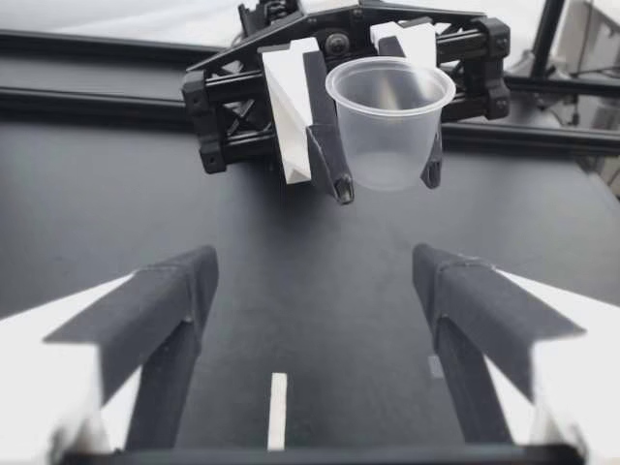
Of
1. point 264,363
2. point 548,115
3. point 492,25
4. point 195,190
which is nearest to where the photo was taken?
point 492,25

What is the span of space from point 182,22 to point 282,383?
633 millimetres

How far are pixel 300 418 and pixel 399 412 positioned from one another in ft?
0.188

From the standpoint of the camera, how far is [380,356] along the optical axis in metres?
0.390

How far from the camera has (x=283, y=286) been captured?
0.436m

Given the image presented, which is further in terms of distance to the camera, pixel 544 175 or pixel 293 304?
pixel 544 175

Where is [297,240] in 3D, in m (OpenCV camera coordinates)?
(-0.024, 0.009, 0.480)

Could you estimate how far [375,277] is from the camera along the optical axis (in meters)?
0.450

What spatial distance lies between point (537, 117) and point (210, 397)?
20.11 inches

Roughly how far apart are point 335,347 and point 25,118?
0.403 metres

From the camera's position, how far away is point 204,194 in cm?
52.1

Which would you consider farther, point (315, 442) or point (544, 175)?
point (544, 175)

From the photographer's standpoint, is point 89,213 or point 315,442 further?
point 89,213

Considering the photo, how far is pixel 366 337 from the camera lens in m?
0.402

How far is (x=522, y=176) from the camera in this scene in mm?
585

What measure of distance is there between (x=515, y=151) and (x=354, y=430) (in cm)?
38.3

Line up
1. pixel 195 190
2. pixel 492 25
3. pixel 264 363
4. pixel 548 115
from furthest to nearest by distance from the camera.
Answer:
pixel 548 115 > pixel 195 190 > pixel 264 363 > pixel 492 25

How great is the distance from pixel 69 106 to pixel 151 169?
0.428 ft

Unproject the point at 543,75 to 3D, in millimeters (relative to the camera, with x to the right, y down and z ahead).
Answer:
(267, -192, 768)

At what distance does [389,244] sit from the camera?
1.588 ft

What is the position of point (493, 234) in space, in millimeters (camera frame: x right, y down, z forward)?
(134, 5, 505)

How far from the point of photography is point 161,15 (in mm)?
846

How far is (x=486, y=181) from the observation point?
1.884ft
